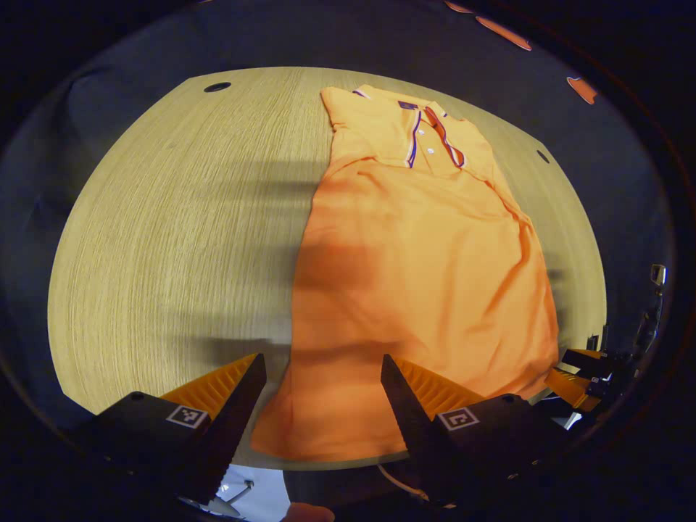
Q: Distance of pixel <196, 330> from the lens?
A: 14.8 cm
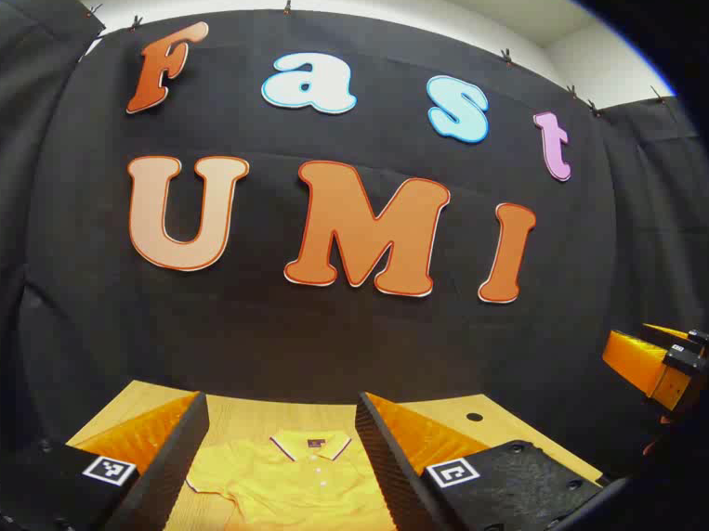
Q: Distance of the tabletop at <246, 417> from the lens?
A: 62.4 cm
